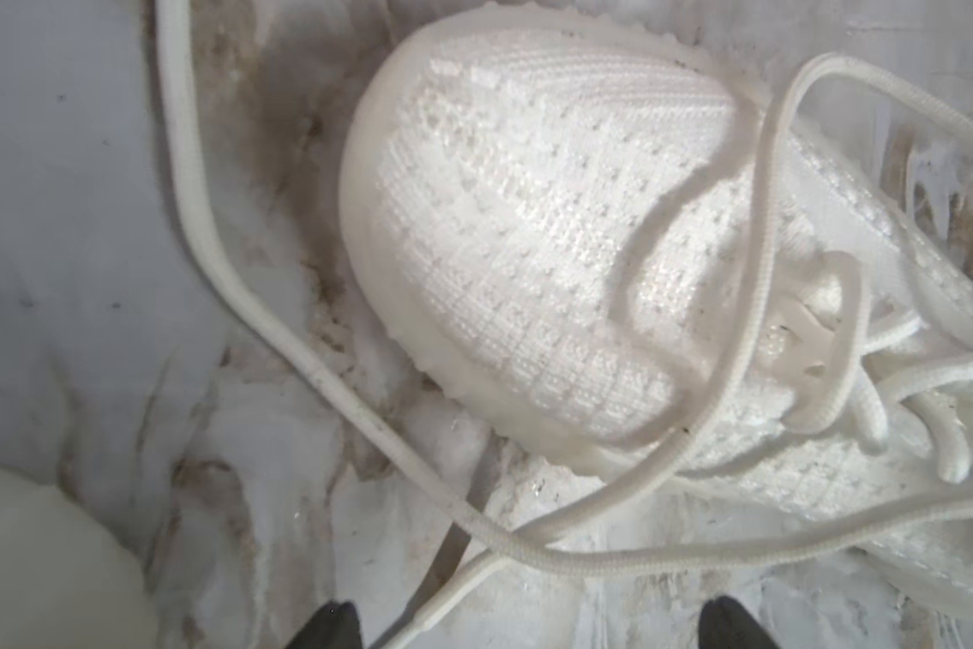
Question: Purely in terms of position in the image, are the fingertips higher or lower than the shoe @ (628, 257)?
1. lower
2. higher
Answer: 1. lower

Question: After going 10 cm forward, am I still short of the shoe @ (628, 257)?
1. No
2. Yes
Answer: 1. No

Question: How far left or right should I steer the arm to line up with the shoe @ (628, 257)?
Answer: Right 0.018 m.

